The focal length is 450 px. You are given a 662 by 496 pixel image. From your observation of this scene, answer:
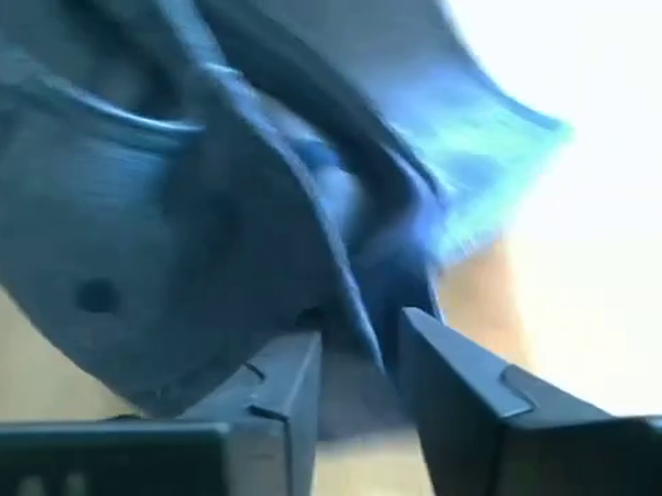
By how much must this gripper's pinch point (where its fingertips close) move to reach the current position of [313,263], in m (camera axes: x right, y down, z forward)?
(-0.013, -0.016, -0.016)

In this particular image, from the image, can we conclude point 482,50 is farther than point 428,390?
Yes

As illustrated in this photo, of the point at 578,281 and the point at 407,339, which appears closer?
the point at 407,339

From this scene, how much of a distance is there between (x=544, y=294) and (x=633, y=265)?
0.143 ft

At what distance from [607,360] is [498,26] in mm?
175

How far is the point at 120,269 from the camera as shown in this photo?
0.10m

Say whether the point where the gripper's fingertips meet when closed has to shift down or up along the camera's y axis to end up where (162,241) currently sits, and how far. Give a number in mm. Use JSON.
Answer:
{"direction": "up", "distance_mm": 21}

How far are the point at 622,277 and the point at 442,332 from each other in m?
0.14

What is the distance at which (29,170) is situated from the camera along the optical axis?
0.298ft

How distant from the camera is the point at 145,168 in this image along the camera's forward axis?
93mm

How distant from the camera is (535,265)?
0.19m

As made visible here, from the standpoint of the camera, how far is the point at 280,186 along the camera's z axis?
89 mm

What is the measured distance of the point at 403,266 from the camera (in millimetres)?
109

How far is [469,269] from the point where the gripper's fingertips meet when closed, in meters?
0.09

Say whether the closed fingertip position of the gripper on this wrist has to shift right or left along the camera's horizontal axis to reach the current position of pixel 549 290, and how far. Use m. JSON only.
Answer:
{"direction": "right", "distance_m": 0.080}

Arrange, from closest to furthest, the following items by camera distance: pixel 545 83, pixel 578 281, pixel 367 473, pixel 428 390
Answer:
pixel 428 390
pixel 367 473
pixel 578 281
pixel 545 83

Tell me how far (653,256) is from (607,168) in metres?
0.04

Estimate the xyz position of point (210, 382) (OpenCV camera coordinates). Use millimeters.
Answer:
(-29, 32, 107)

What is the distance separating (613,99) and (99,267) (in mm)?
242

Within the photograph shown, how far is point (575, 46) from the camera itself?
236 mm

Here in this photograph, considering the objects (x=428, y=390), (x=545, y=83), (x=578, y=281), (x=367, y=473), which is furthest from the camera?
(x=545, y=83)

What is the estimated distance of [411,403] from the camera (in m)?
0.10

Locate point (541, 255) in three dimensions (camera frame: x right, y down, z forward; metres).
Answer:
(0.089, 0.003, 0.189)

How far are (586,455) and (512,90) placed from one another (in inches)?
8.41

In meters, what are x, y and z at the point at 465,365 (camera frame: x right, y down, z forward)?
(0.022, 0.020, 0.074)

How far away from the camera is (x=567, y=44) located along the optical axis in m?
0.23

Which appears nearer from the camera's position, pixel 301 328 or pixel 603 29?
pixel 301 328
